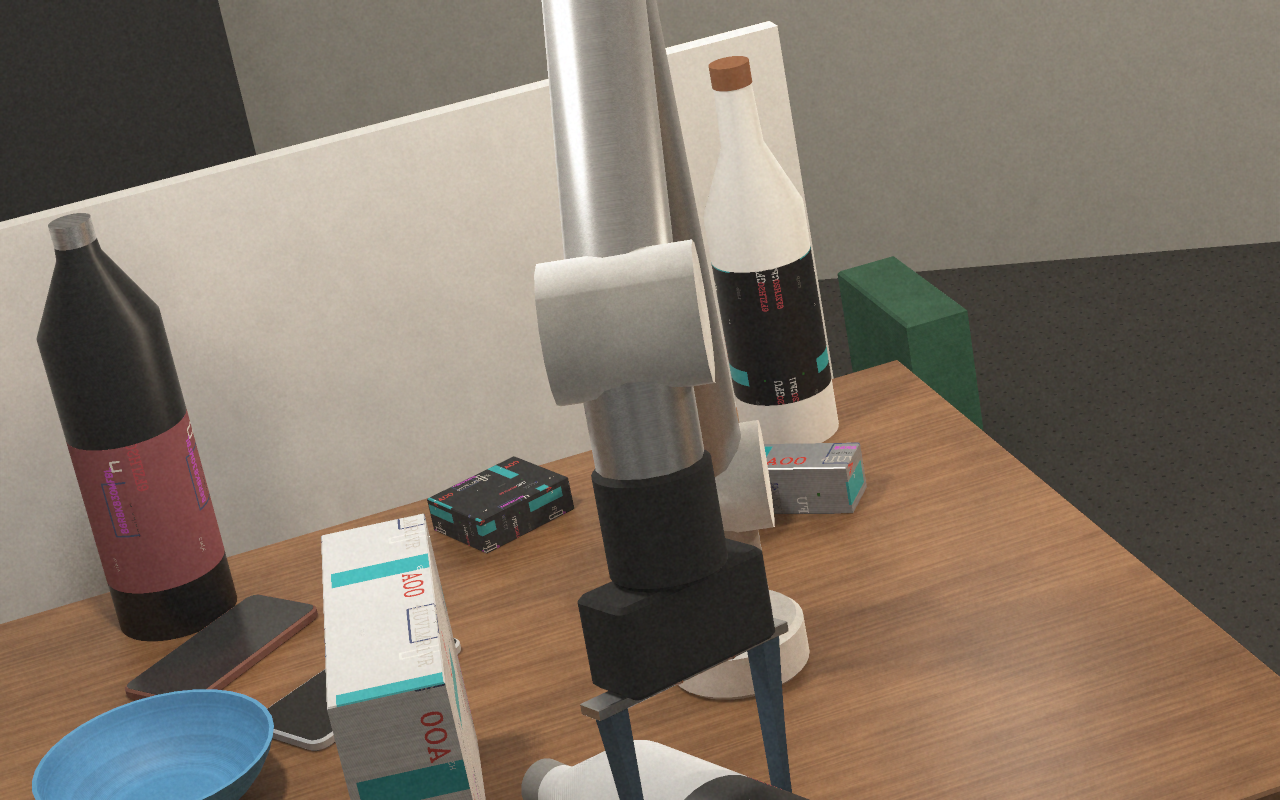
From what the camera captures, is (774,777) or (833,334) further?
(833,334)

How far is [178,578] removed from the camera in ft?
6.108

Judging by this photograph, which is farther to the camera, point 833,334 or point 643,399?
point 833,334

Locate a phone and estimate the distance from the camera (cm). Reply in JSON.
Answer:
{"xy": [225, 647], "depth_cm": 183.3}

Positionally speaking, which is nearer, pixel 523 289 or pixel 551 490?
pixel 551 490

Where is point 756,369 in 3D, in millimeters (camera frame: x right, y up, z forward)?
(88, 23, 1960)

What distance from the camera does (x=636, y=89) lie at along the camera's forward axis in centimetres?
128.5

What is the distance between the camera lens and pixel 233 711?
169.6 centimetres

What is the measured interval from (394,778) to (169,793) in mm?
304

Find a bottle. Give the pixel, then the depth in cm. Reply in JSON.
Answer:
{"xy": [131, 442], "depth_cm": 181.6}

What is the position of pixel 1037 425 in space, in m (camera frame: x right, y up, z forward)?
(0.551, -0.035, 3.591)

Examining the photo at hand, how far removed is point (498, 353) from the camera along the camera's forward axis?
7.303 ft

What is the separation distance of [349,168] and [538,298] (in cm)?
94.9

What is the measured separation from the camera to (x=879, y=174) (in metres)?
4.132

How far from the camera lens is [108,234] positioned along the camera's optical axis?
2.088 meters

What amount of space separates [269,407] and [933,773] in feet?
2.728

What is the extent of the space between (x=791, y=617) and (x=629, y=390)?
48.5cm

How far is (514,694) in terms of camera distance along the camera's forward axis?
1.716m

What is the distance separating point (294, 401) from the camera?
218.5cm
